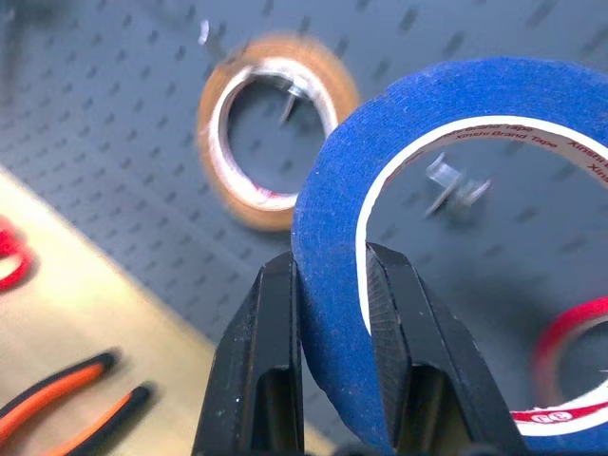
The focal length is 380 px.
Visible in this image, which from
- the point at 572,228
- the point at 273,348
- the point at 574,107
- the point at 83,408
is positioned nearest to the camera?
the point at 273,348

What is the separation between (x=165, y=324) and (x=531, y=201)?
267 millimetres

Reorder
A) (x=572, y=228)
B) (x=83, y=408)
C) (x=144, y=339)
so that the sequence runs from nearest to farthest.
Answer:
(x=572, y=228) → (x=83, y=408) → (x=144, y=339)

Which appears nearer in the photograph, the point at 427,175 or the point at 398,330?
the point at 398,330

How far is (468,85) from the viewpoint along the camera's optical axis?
10.2 centimetres

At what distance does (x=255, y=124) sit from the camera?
21.5 cm

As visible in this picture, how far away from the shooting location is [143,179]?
0.902 feet

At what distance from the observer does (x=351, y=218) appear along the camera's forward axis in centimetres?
9.7

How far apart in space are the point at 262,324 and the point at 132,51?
238mm

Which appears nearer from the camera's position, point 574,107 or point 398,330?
point 398,330

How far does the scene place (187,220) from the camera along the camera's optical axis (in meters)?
0.269

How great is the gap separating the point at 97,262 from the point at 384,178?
11.85 inches

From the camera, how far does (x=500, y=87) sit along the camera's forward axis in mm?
101

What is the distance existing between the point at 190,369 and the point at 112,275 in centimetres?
10.9

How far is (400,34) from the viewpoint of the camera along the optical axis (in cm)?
17.4

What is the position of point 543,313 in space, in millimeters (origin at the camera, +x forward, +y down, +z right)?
(181, 42, 120)

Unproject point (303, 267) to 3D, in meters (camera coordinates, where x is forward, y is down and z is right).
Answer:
(0.094, 0.010, 0.001)

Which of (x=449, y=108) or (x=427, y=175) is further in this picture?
(x=427, y=175)

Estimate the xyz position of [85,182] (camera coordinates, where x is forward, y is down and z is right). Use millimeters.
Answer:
(307, -37, -176)

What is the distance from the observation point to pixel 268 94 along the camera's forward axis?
0.672 feet

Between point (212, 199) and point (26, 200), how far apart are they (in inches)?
8.51

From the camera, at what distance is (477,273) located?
0.621 ft
